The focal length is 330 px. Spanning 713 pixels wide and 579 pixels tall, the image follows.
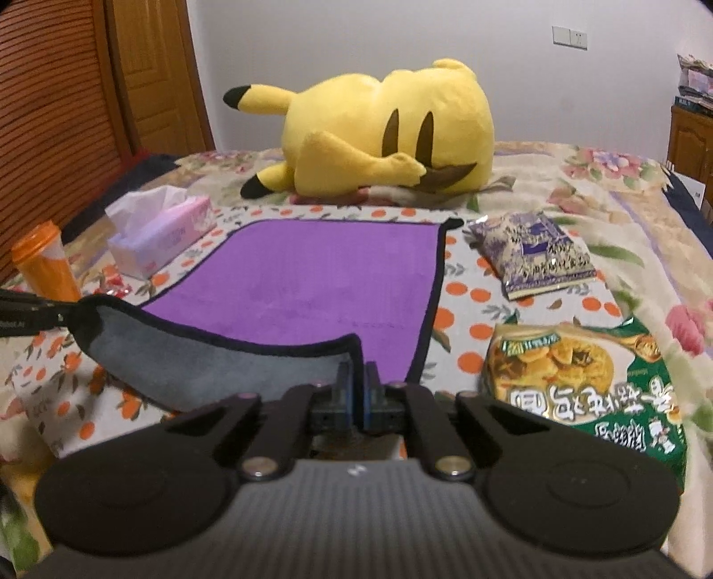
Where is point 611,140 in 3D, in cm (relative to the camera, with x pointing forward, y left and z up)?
(111.0, -121.9, 72.8)

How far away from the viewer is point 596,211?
45.4cm

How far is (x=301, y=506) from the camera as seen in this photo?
4.5cm

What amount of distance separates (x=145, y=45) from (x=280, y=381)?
1.93 metres

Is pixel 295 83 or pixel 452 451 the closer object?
pixel 452 451

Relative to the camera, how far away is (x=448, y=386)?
0.22 metres

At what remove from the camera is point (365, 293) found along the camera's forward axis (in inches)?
12.21

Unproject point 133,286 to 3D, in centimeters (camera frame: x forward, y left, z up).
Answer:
(37.9, 30.8, 0.8)

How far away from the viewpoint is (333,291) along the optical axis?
31.9 centimetres

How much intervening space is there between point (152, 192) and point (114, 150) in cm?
62.7

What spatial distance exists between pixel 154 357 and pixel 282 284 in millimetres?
162

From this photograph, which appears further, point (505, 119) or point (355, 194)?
point (505, 119)

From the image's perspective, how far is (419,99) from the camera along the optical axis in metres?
0.46

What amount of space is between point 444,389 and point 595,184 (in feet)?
2.08

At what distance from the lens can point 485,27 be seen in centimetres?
102.8

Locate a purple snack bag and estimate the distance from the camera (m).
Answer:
(530, 254), 0.296 m

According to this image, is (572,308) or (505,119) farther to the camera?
(505,119)

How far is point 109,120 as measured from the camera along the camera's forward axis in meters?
0.68
